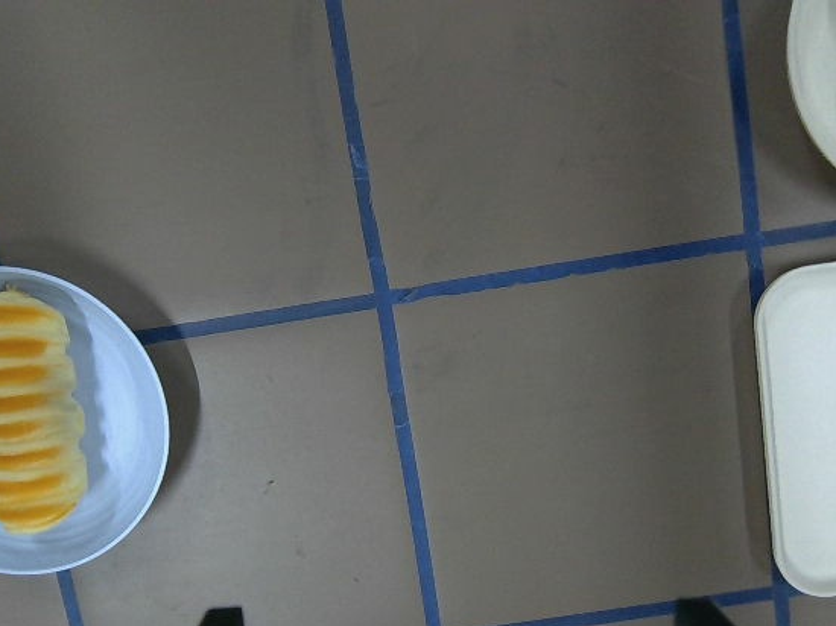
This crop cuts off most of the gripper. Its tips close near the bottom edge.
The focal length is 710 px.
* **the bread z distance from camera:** 0.428 m
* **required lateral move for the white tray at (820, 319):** right
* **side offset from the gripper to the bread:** 0.241 m left
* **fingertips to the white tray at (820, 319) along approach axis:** 0.305 m
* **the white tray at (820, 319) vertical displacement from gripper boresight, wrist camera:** 0.054 m up
